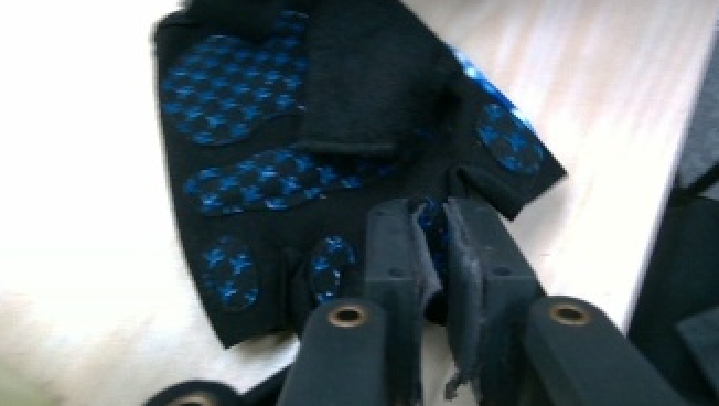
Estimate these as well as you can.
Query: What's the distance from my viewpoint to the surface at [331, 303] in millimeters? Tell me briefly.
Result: Approximately 69 millimeters.
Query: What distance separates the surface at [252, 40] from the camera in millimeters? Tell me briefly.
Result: About 141 millimeters.
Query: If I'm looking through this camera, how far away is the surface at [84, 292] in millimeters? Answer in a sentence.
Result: The depth is 121 millimeters.
